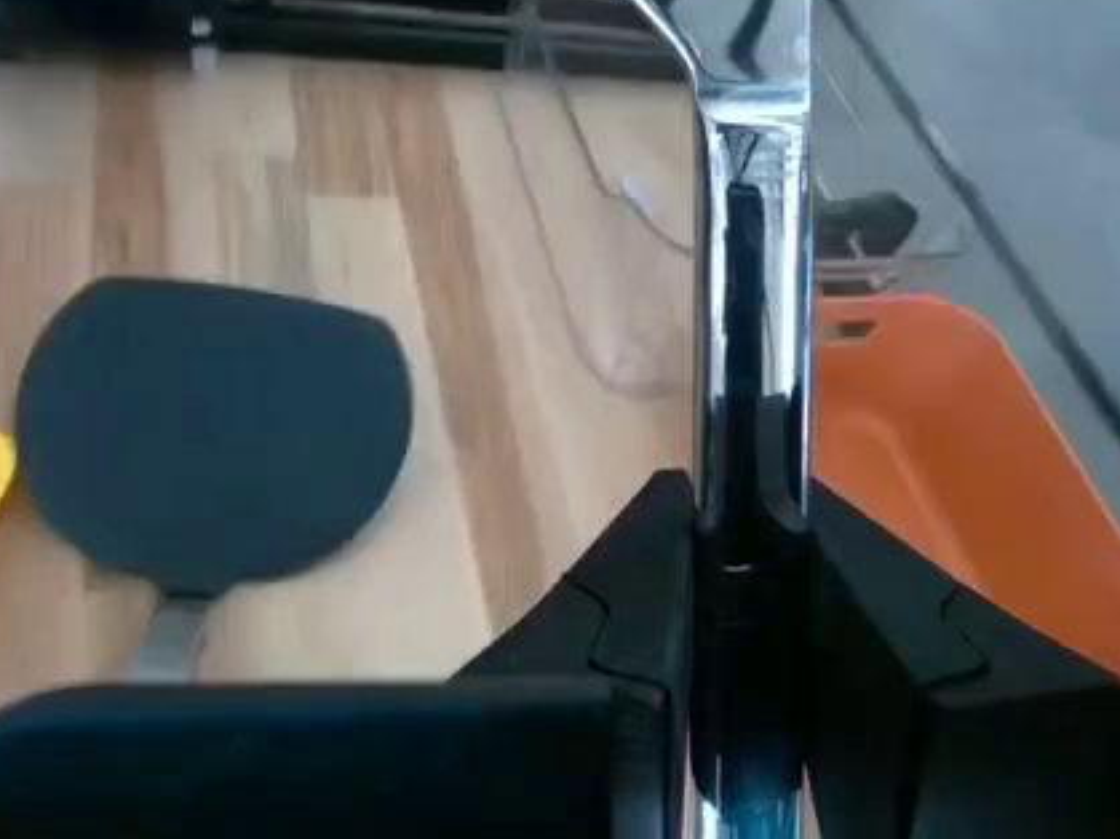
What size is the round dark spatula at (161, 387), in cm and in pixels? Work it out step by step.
Physical size ≈ 12.4 cm
Opposite edges: (81, 294), (311, 561)
Size in pixels = √((311 - 81)² + (561 - 294)²) = 352 px
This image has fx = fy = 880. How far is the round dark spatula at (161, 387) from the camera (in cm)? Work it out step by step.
Depth = focal length × physical size / size in pixels = 880 × 12.4 / 352 = 31.0 cm
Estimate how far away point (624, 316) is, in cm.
43.6
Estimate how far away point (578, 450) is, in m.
0.384
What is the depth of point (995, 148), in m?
2.443
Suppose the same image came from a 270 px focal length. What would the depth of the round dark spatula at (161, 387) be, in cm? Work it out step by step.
Depth = focal length × physical size / size in pixels = 270 × 12.4 / 352 = 9.5 cm
